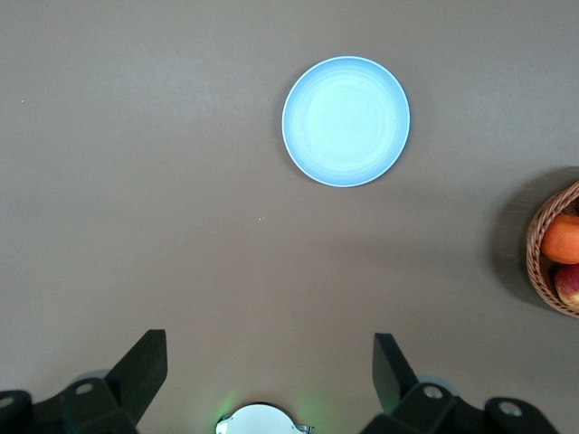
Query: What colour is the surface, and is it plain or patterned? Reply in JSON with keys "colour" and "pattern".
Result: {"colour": "grey", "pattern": "plain"}
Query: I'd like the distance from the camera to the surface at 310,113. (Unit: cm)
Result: approx. 56 cm
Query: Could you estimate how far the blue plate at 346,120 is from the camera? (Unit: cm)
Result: approx. 56 cm
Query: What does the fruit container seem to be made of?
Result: Woven wicker
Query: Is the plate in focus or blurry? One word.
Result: Focused
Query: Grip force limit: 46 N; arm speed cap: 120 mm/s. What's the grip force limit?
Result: The grip force limit is 46 N.
